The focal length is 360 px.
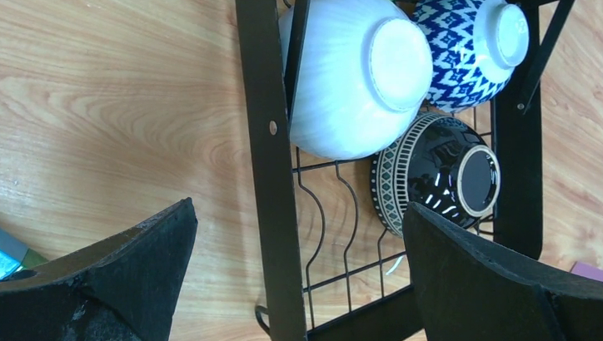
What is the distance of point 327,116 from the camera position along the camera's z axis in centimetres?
21.3

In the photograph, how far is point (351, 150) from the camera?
0.770 ft

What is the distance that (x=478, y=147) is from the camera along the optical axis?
0.859ft

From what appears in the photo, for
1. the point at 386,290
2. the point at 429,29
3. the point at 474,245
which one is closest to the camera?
the point at 474,245

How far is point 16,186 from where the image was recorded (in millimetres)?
191

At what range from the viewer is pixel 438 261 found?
112 millimetres

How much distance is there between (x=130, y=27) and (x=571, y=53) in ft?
1.92

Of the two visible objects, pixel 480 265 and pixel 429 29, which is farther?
pixel 429 29

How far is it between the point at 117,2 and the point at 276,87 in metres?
0.11

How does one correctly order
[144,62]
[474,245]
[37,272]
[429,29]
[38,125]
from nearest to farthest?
[37,272] < [474,245] < [38,125] < [144,62] < [429,29]

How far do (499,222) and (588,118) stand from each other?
1.060 feet

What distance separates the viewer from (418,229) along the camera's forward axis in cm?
13.0

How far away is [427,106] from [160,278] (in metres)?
0.28

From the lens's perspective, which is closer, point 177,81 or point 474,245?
point 474,245

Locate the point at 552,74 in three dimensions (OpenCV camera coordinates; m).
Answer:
(0.346, -0.133, 0.488)

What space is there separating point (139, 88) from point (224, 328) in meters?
0.17

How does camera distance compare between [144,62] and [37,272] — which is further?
[144,62]

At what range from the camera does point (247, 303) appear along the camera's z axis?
0.880ft

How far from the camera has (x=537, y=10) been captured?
325 mm

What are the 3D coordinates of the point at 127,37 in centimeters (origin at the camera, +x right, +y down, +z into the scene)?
(-10.5, -8.1, 21.4)

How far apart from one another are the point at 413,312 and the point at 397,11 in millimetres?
226

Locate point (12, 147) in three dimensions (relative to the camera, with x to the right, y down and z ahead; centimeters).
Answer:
(-15.4, -1.2, 18.9)

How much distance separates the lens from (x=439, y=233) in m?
0.11
